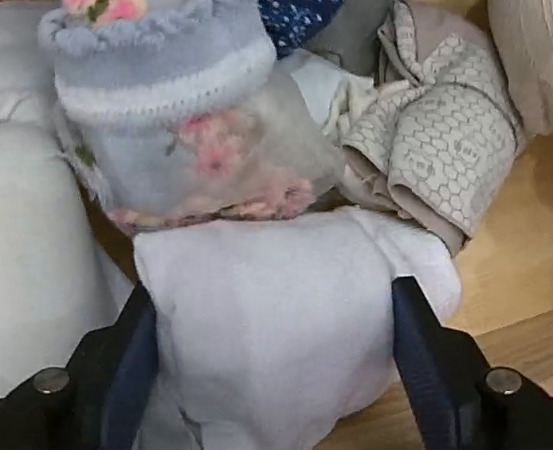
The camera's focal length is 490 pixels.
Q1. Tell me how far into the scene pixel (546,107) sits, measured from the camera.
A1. About 14.5 cm

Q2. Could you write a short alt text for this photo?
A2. A two-fingered gripper holds a white cloth among assorted fabrics on a wooden surface.

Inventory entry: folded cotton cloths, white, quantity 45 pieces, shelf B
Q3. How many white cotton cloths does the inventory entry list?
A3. The entry lists 45 pieces.

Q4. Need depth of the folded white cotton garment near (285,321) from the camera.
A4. About 10.7 cm

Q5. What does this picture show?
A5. It shows a gripper with dark fingers around a bundled white cloth, with a patterned grey fabric, a piece with pink flowers and other soft items lying around it on light wood.

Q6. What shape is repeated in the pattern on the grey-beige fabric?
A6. The pattern is made of hexagons, like a honeycomb.

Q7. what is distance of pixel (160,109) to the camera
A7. About 10.2 cm

